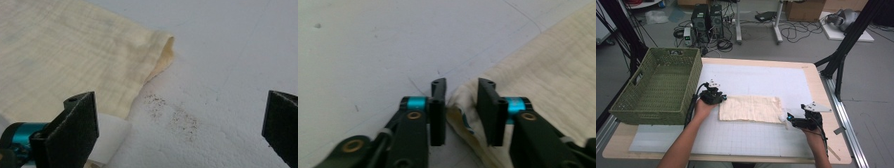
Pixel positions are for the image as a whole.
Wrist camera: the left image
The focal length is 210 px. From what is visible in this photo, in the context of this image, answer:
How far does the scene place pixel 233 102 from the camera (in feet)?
0.54

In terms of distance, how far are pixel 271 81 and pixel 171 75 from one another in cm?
8.9

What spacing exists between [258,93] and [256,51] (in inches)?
2.24

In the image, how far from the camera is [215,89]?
0.17 meters

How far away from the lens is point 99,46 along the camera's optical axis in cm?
21.1

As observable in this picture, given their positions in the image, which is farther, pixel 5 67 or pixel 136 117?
pixel 5 67

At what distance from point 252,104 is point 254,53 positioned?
66 millimetres

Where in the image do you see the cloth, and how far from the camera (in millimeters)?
[42,51], 206 millimeters

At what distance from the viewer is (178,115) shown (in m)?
0.16

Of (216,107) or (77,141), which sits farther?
(216,107)

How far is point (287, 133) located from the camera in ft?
0.26

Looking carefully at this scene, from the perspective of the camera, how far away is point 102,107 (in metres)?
0.16

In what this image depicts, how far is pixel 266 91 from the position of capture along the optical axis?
17.1cm

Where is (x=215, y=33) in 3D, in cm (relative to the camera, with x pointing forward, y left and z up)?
(22.7, -7.3, 5.6)

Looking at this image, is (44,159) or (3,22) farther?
(3,22)

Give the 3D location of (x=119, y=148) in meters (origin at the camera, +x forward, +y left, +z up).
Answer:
(0.137, 0.019, -0.043)

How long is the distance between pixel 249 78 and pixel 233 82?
0.65 inches

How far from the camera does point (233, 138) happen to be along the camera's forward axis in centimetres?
14.2
